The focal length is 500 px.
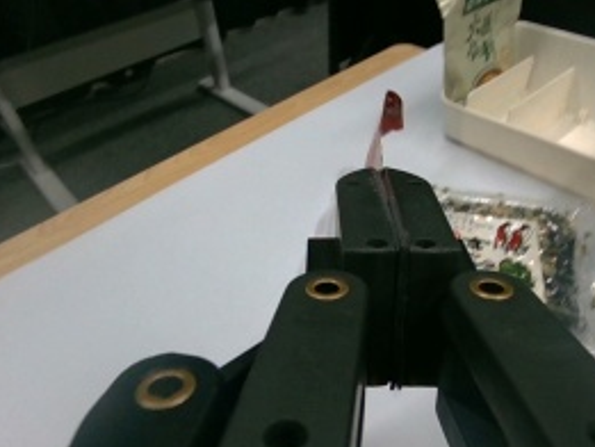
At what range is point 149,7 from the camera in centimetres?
219.5

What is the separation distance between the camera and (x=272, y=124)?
0.643 meters

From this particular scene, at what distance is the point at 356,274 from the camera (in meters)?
0.087

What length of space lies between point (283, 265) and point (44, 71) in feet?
5.109

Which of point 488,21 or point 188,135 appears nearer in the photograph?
point 488,21

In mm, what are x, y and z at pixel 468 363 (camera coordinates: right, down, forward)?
(25, 20, 70)

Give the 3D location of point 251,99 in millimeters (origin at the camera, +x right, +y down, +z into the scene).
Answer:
(-177, -499, 2030)

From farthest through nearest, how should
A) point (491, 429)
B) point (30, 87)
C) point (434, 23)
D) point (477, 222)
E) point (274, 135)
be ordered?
point (30, 87)
point (434, 23)
point (274, 135)
point (477, 222)
point (491, 429)

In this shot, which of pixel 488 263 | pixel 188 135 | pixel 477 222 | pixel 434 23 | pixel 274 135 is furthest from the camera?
pixel 188 135

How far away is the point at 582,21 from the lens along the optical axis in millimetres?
730

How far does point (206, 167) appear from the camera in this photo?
1.808ft

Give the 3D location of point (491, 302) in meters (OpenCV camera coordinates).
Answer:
(0.030, 0.012, 0.073)

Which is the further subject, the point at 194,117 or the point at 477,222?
the point at 194,117

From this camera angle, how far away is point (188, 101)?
2.119 m

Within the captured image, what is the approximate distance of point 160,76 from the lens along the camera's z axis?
232.7 centimetres

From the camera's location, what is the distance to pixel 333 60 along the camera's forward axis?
1.714 meters

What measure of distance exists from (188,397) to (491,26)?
0.558m

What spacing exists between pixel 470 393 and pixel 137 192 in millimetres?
523

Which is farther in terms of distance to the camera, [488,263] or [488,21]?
[488,21]

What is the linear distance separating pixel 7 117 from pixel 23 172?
10.89 inches

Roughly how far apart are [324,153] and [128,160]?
142.1 centimetres

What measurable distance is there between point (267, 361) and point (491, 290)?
39 mm

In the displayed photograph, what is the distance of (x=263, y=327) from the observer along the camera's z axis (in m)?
0.382
